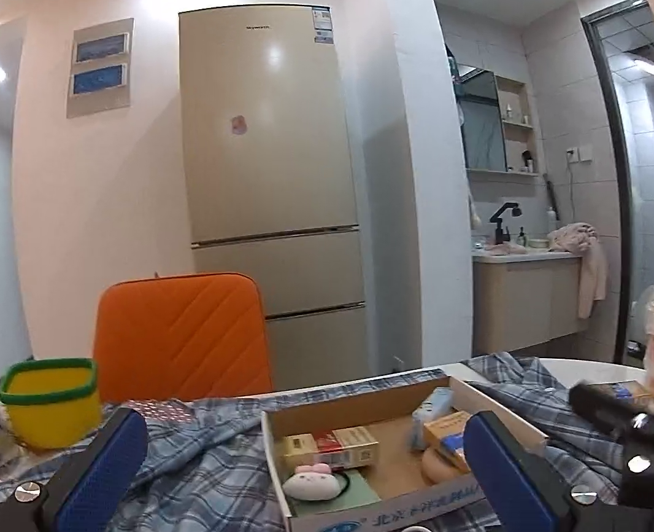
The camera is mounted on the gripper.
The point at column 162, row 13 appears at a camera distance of 141 centimeters.
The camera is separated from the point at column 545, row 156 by 200 centimeters.
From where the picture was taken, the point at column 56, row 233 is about 137 centimeters away.
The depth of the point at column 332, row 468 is 31 centimeters.
